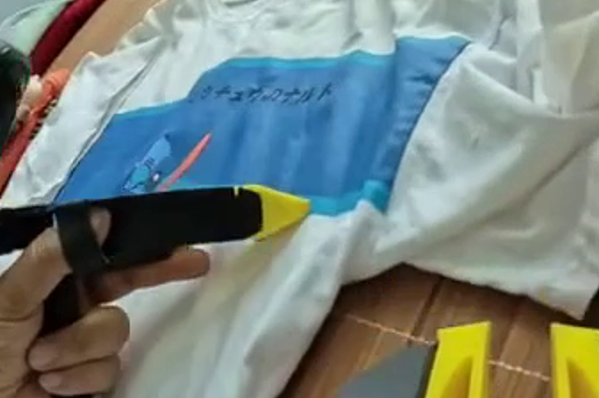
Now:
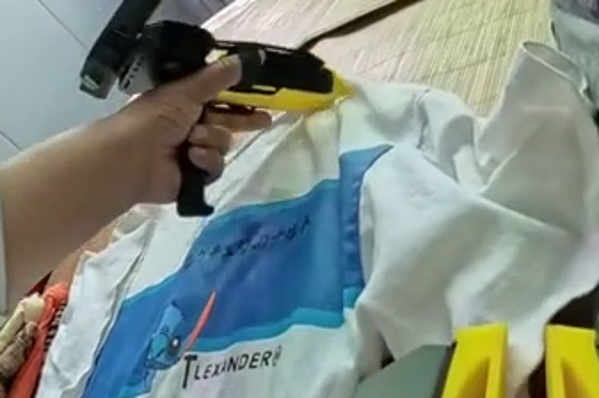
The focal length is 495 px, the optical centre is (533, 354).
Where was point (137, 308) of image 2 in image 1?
[127, 128]
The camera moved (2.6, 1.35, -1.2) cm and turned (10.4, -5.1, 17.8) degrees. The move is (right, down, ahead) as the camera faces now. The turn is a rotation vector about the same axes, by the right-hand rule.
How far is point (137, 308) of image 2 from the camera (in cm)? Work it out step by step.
Same point in image 1: (127, 128)
Lens distortion: too large to triangulate
Depth ~ 42.2 cm
